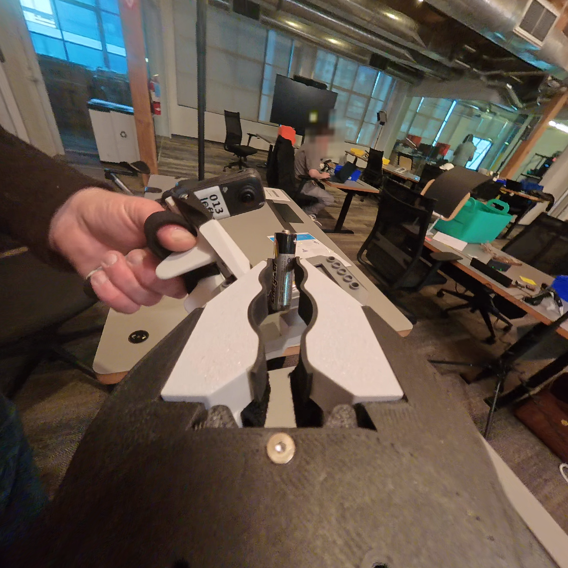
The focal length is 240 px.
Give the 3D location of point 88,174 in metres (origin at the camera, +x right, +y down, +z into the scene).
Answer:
(-2.690, -1.508, 3.271)

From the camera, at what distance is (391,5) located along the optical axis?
4.072 meters

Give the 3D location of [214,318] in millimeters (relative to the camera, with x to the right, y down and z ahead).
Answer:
(-25, 13, 88)

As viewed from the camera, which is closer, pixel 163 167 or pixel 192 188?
pixel 192 188

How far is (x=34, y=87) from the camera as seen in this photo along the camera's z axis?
3073 millimetres

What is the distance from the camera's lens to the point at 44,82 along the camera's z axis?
319.7 cm

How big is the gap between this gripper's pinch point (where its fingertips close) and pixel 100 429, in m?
0.117

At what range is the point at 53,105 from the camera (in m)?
3.517

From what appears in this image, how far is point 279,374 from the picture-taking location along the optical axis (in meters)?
0.558

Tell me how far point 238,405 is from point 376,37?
7.206 m

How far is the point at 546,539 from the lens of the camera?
408mm

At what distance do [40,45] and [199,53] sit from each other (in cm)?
475.4

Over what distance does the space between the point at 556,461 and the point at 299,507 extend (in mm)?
2201

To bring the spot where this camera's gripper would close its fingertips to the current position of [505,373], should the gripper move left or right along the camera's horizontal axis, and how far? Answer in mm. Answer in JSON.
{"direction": "right", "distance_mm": 1289}

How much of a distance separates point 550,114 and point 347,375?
7.517 m

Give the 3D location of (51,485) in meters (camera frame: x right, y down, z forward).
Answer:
(-0.842, 0.730, 0.864)

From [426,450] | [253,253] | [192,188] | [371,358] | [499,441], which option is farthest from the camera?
[499,441]

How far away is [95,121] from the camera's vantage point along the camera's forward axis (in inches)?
134.91

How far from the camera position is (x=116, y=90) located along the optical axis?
12.330 feet

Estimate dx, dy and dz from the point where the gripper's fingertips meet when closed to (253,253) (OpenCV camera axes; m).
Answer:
(-0.109, -0.093, 0.681)

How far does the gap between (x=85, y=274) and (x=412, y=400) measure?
0.264m

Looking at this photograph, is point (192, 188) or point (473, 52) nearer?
point (192, 188)

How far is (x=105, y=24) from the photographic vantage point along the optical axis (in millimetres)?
3588

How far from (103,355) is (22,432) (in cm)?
13.1

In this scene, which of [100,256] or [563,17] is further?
[563,17]

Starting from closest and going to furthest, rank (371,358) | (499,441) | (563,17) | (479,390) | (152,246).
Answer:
1. (371,358)
2. (152,246)
3. (499,441)
4. (479,390)
5. (563,17)

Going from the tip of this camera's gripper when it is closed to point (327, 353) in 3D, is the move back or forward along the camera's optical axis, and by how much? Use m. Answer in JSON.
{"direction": "back", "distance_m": 0.077}
